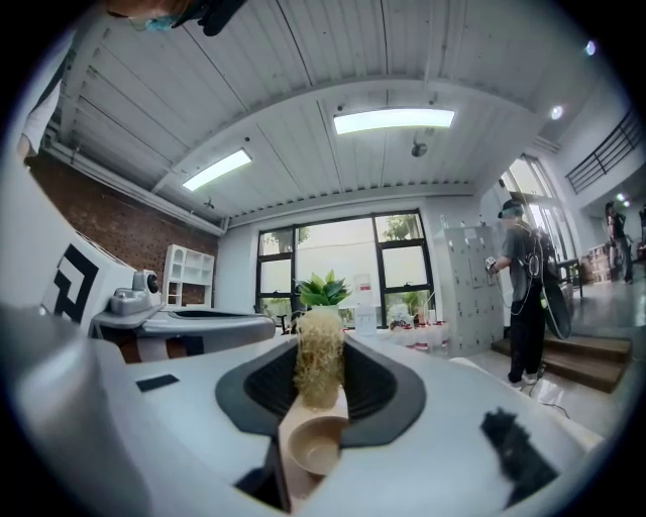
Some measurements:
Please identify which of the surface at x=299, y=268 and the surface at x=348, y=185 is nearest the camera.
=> surface at x=348, y=185
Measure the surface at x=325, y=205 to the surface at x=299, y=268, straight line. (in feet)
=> 4.5
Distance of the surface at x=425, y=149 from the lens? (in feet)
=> 4.4
